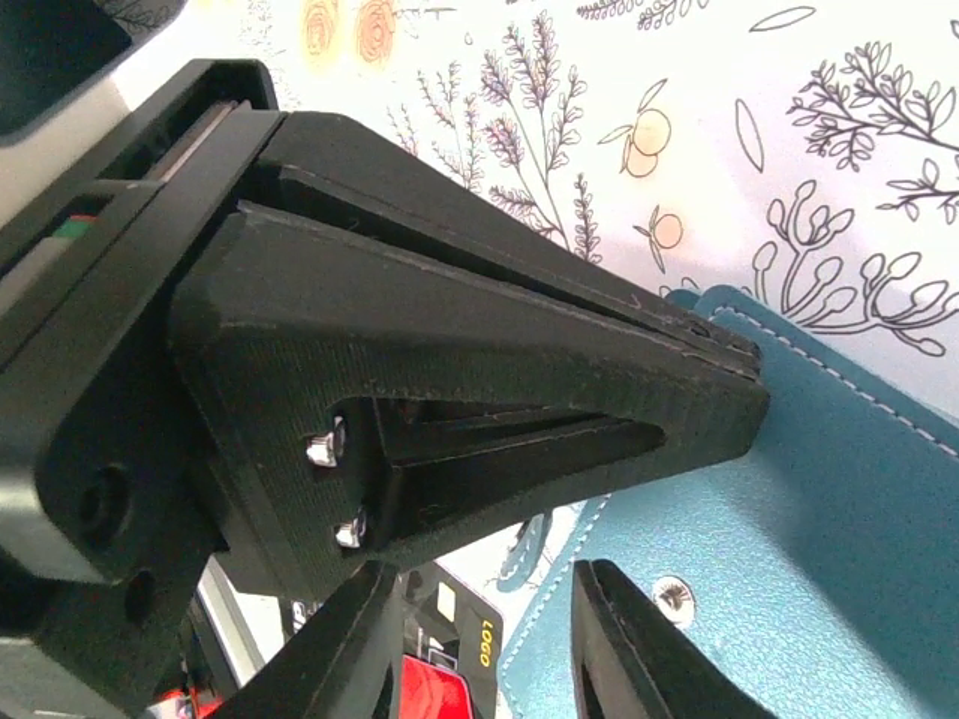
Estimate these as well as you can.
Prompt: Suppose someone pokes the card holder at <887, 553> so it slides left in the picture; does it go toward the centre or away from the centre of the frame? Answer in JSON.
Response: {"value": "toward the centre"}

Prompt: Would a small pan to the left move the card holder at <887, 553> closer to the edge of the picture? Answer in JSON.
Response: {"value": "yes"}

